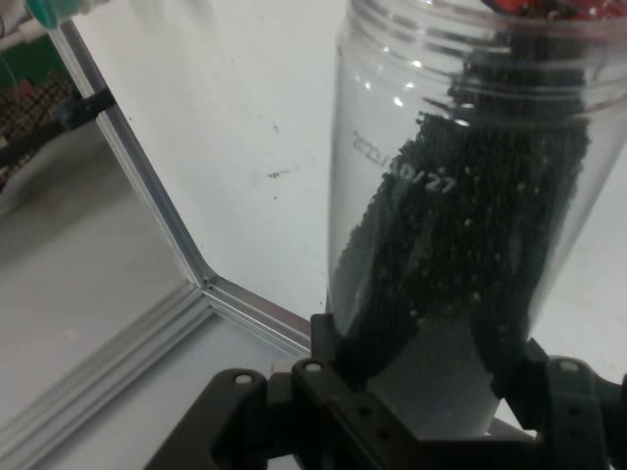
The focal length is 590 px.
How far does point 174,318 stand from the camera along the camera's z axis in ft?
3.431

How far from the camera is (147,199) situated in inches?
38.82

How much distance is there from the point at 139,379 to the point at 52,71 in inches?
56.66

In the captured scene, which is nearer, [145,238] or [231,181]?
[231,181]

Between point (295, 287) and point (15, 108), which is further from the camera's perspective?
point (15, 108)

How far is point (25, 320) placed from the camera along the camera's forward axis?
127.7 centimetres

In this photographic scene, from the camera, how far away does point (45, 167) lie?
1.993 metres

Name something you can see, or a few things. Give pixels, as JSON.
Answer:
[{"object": "jar", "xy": [460, 216]}]

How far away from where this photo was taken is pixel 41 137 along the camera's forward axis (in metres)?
0.755

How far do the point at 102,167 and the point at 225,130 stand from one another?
1.444 metres

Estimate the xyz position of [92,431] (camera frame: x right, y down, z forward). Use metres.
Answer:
(-0.344, 0.307, 0.933)

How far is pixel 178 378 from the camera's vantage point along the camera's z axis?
0.976 m

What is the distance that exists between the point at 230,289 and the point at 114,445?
30.5 centimetres

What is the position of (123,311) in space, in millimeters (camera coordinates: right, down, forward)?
(-382, 156, 1202)

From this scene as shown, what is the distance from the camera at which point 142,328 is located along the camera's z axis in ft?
3.376

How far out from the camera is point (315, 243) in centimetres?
55.7

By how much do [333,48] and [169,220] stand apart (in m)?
0.682

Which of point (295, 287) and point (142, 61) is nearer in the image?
point (142, 61)
